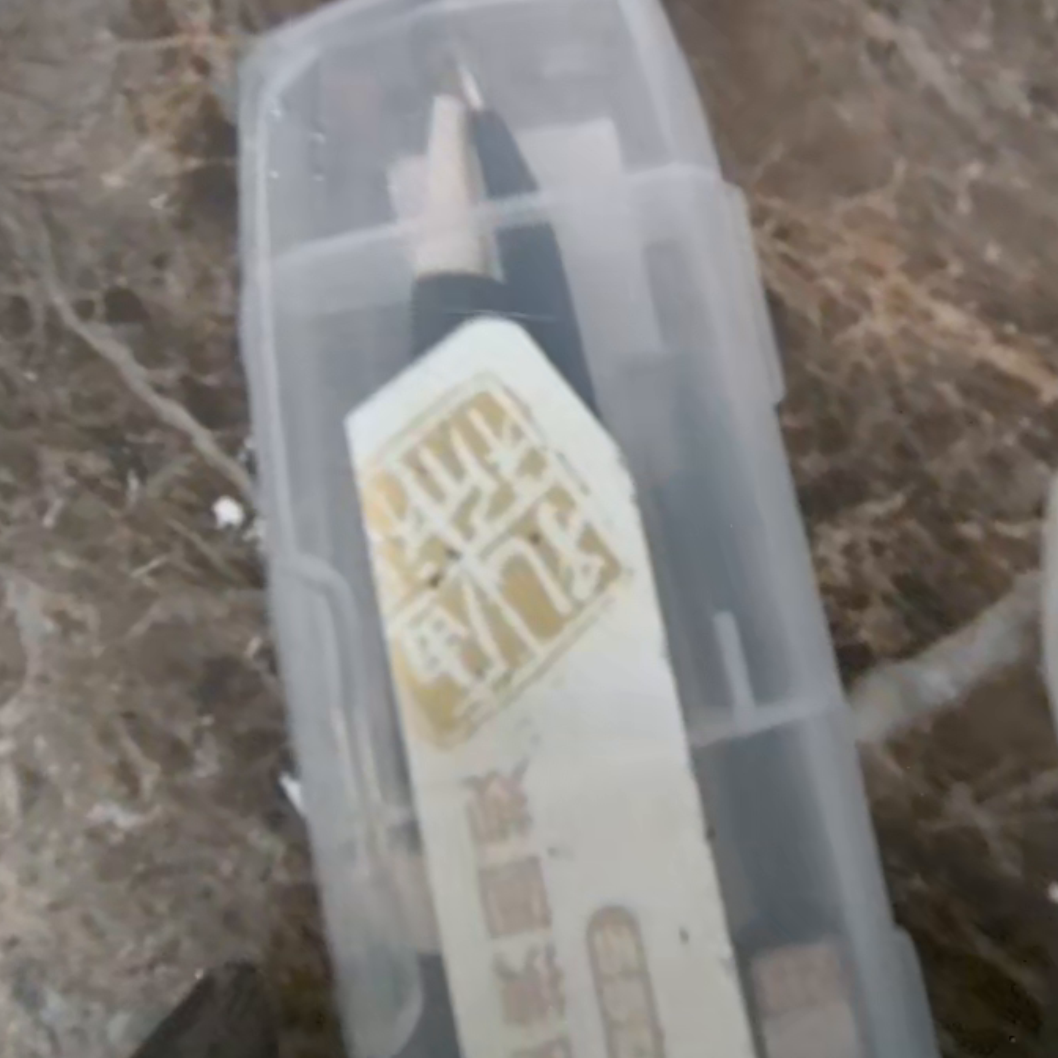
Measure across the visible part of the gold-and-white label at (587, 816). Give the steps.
Real span: about 2.3 cm
Endpoints: (421, 849), (699, 795)
Apparent span = sqrt((699 - 421)^2 + (849 - 795)^2) = 283 px
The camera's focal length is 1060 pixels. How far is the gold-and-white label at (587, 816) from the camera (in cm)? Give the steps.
Depth = focal length * real span / apparent span = 1060 * 2.3 / 283 = 8.6 cm
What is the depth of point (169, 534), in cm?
10.4
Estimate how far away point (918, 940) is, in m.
0.101
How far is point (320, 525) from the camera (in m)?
0.091
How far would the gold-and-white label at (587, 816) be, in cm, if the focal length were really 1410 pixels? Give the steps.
Depth = focal length * real span / apparent span = 1410 * 2.3 / 283 = 11.5 cm
